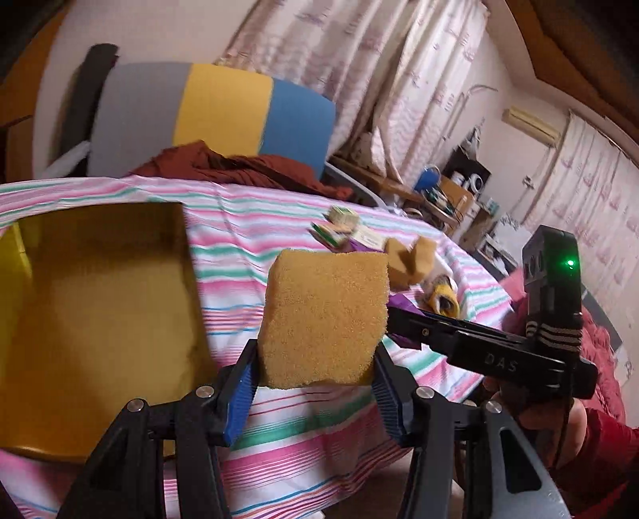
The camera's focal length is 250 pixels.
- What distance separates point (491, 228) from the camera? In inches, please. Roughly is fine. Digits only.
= 97
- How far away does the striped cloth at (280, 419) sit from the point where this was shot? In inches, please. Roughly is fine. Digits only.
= 6
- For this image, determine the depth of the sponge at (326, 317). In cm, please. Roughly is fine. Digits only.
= 10
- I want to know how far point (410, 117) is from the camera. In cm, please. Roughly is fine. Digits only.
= 132
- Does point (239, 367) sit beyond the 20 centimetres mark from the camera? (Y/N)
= N
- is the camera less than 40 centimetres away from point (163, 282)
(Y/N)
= Y
